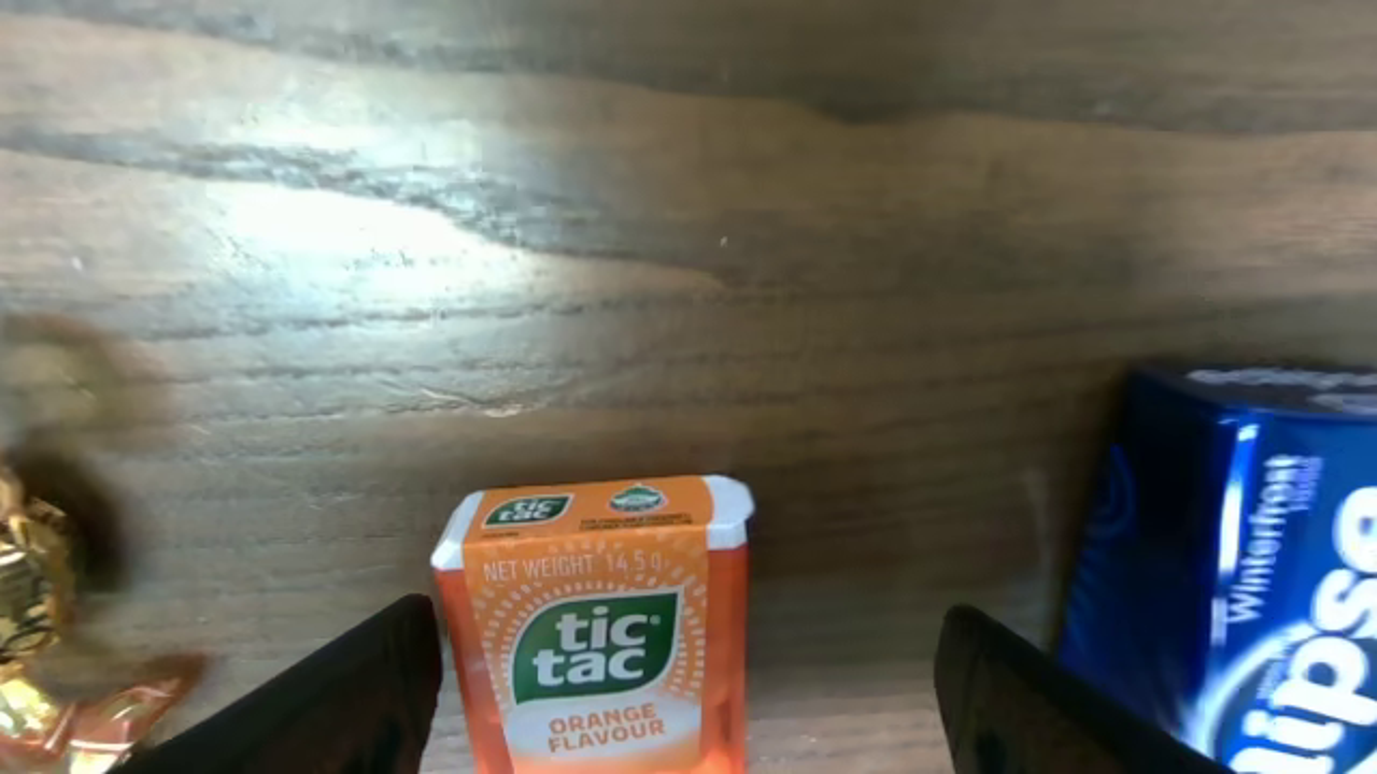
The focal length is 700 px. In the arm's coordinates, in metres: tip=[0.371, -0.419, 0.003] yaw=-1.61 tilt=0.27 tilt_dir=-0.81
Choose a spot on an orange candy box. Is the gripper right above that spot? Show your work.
Orange candy box: pixel (592, 626)
Spot straight below the gripper: (675, 646)
Offset right in the picture: about -0.011 m
Offset up in the picture: about 0.011 m
Picture right, in the arm's axes = (cos(yaw), sin(yaw)) = (cos(-1.61), sin(-1.61)) = (-0.039, -0.999)
Picture up, in the arm's axes = (-sin(yaw), cos(yaw)) = (0.999, -0.039)
Move = offset right * picture right + offset up * picture up = -0.011 * (-0.039, -0.999) + 0.011 * (0.999, -0.039) = (0.011, 0.011) m
Target = tip + move = (0.371, -0.419) + (0.011, 0.011) = (0.382, -0.408) m
Distance to move = sqrt(0.011^2 + 0.011^2) = 0.016 m
Lined up (within 0.02 m)? 0.016 < 0.02, so yes
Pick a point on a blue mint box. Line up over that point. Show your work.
Blue mint box: pixel (1227, 562)
Spot straight below the gripper: (675, 646)
Offset right in the picture: about 0.061 m
Offset up in the picture: about 0.019 m
Picture right, in the arm's axes = (cos(yaw), sin(yaw)) = (cos(-1.61), sin(-1.61)) = (-0.039, -0.999)
Picture up, in the arm's axes = (-sin(yaw), cos(yaw)) = (0.999, -0.039)
Move = offset right * picture right + offset up * picture up = 0.061 * (-0.039, -0.999) + 0.019 * (0.999, -0.039) = (0.017, -0.062) m
Target = tip + move = (0.371, -0.419) + (0.017, -0.062) = (0.388, -0.481) m
Distance to move = sqrt(0.017^2 + (-0.062)^2) = 0.064 m
Lined up to begin with (within 0.02 m)? 0.064 >= 0.02, so no
